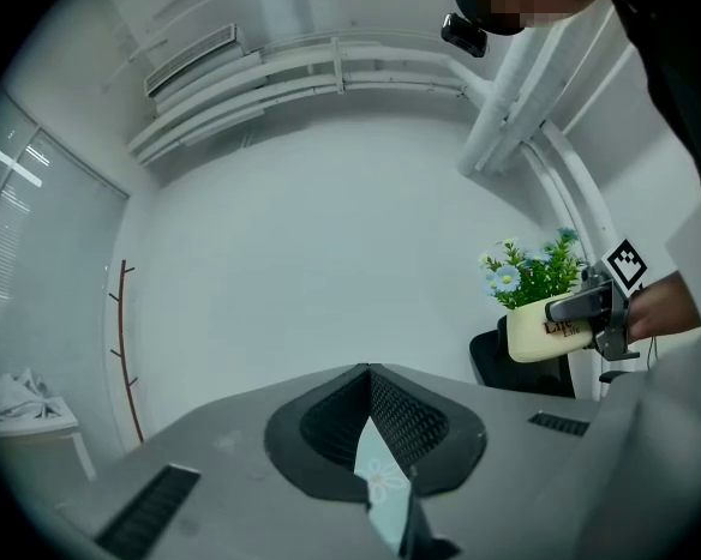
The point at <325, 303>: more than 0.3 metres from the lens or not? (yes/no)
Yes
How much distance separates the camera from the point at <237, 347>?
82.9 centimetres
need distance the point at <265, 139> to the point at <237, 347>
152.9 centimetres
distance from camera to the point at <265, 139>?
118.8 centimetres
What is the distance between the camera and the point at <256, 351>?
81.5 centimetres
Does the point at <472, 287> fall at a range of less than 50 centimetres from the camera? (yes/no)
No
